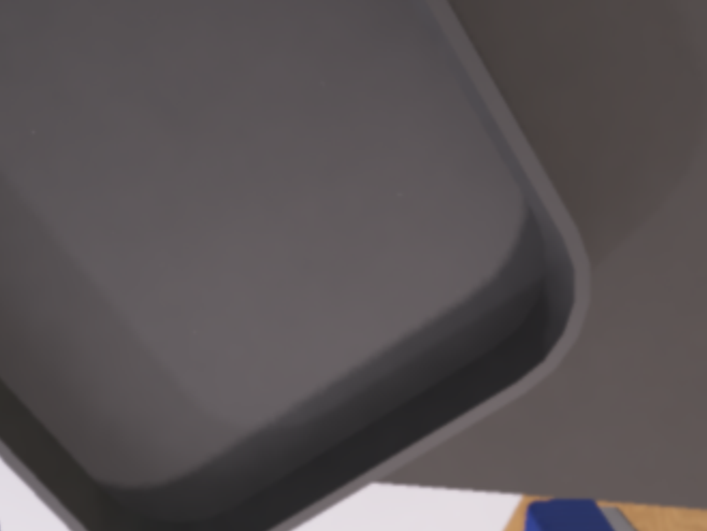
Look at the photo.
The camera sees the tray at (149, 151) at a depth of 0.315 m.
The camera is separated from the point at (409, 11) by 0.312 m.
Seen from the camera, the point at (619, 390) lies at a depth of 0.373 m.
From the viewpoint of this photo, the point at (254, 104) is 0.315 m away.
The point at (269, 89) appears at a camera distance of 0.314 m.
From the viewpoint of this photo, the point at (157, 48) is 0.305 m away.
